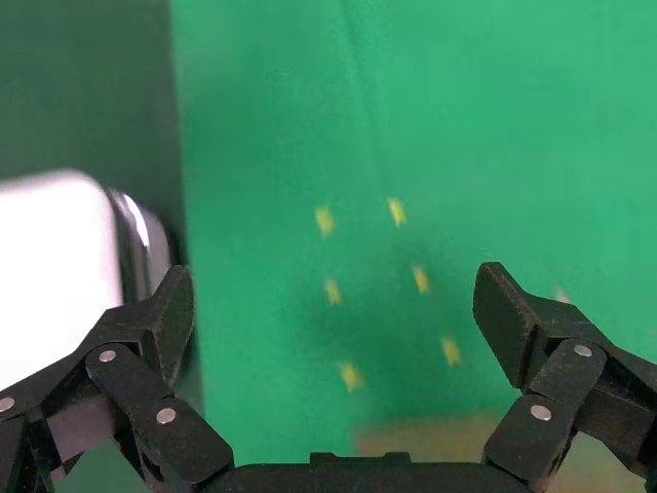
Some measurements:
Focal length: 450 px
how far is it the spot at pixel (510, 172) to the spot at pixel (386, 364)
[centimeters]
19.8 cm

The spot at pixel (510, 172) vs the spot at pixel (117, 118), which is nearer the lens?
the spot at pixel (510, 172)

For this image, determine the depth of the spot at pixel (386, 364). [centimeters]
38.0 cm

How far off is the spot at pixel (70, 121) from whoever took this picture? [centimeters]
47.5 cm

